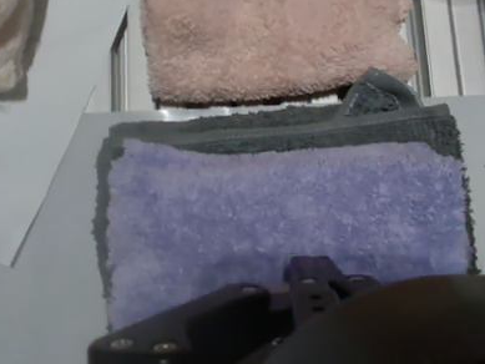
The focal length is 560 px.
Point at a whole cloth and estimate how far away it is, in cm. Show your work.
Pixel: (215, 215)
Opposite edges: (107, 233), (465, 228)
Size in pixels = sqrt((465 - 107)^2 + (233 - 228)^2) = 358 px
Actual size ≈ 15.5 cm
Distance = focal length * actual size / size in pixels = 560 * 15.5 / 358 = 24.2 cm
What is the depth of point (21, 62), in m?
0.346
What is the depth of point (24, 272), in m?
0.323
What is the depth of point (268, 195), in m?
0.244
